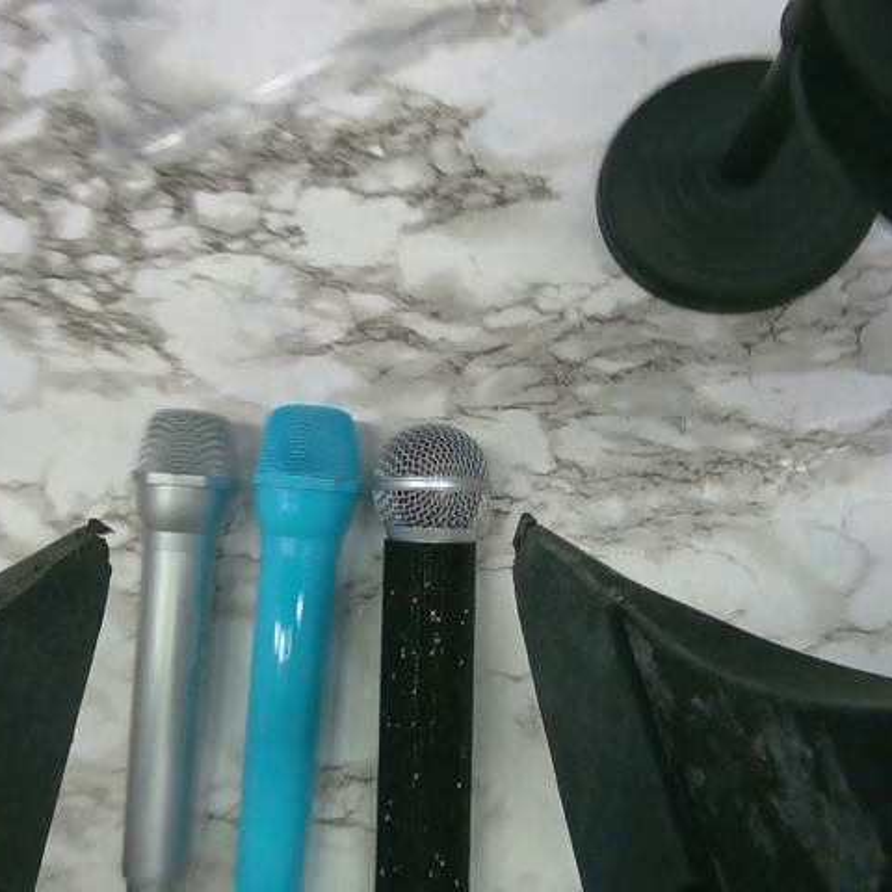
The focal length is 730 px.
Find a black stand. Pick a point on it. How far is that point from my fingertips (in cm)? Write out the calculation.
Where the fingertips would meet: pixel (309, 546), depth ≈ 14.9 cm
Black stand: pixel (725, 214), depth ≈ 30.1 cm
Ahead = object depth - fingertip depth = 30.1 - 14.9 = 15.2 cm
Right of the fingertips ≈ 16.7 cm
Down from the fingertips ≈ -11.7 cm
Distance = √(ahead² + right² + down²) = √(15.2² + 16.7² + (-11.7)²) = 25.4 cm
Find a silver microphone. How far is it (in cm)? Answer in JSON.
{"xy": [188, 450], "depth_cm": 32.2}
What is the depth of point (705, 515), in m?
0.304
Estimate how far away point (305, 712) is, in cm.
31.1
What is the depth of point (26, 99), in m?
0.423
